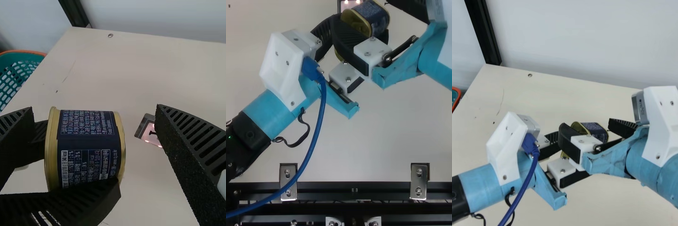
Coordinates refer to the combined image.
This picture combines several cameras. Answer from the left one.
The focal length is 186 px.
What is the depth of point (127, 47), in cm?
46.2
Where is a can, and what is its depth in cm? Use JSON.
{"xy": [87, 146], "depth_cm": 11.9}
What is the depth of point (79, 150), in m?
0.118
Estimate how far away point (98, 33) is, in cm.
52.9
